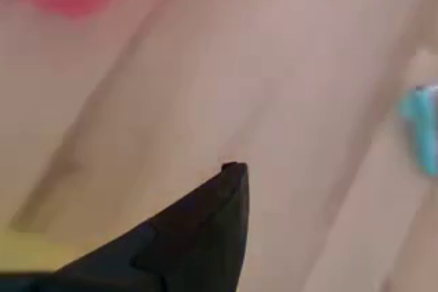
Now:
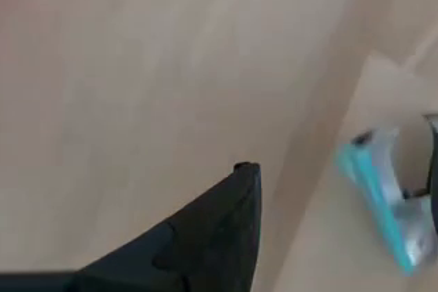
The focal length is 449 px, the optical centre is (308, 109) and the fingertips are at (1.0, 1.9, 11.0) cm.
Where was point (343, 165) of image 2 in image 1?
[402, 109]
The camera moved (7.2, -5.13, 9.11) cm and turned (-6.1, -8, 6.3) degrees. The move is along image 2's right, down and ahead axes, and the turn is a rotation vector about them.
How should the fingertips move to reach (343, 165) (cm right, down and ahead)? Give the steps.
In image 1: (402, 109)
Lens distortion: small
Without the rotation = (402, 109) rotated by (6.1, 8, -6.3) degrees = (467, 46)
Parallax in x = 467 - 343 = 124 px
Pixels from centre = 467 - 308 = 159 px
Depth = (focal length * move right - pixels from centre * move ahead) / parallax = (449 * 7.2 - 159 * 9.11) / 124 = (3232.8 - 1448.49) / 124 = 1784.31 / 124 = 14.4 cm
Right of the camera = (x - centre x) * depth / focal length = (343 - 308) * 14.4 / 449 = 1.1 cm
Down from the camera = (y - centre y) * depth / focal length = (165 - 109) * 14.4 / 449 = 1.8 cm
From the fingertips = (right, down, depth) - fingertips = (1.1, 1.8, 14.4) - (1.0, 1.9, 11.0) = (0.1, -0.1, 3.4) cm
Would closing now pinch that exact spot? no
